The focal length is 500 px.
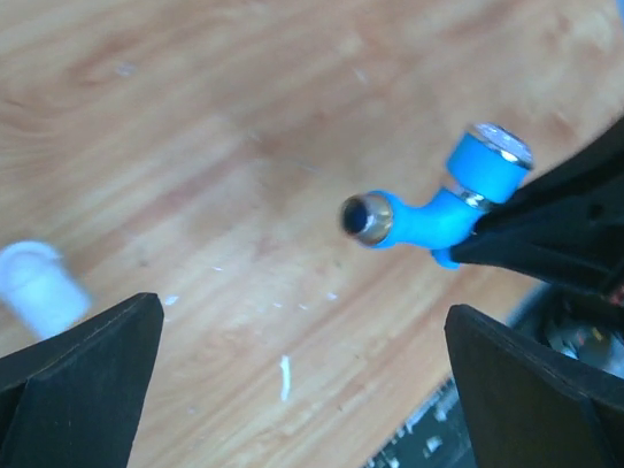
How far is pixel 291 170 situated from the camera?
372mm

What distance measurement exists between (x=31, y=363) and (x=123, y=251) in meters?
0.238

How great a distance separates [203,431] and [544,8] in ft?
1.660

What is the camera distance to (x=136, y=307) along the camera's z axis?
0.420ft

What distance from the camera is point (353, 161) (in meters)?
0.398

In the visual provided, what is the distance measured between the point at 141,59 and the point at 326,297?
21.4 cm

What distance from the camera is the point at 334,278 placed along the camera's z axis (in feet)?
1.285

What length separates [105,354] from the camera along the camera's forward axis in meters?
0.107

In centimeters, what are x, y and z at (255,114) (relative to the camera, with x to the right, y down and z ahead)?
(-4.1, -8.6, 35.8)

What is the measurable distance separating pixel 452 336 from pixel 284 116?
262mm

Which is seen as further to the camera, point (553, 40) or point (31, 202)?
point (553, 40)

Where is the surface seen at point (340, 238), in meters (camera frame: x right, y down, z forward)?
(0.022, 0.004, 0.393)

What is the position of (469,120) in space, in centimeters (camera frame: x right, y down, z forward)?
(14.4, -10.4, 45.8)

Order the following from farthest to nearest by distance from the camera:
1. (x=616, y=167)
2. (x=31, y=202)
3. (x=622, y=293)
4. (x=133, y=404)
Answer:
(x=31, y=202), (x=622, y=293), (x=616, y=167), (x=133, y=404)

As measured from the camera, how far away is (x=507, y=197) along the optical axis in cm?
24.9

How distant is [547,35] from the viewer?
0.507 metres

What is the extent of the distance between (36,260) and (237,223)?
13.6 centimetres

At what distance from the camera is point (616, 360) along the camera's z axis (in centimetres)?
48.3

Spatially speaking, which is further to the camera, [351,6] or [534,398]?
[351,6]

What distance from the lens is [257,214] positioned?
0.360 meters

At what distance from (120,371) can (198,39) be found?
277 millimetres

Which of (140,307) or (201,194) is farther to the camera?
(201,194)

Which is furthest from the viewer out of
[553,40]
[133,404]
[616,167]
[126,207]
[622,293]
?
[553,40]
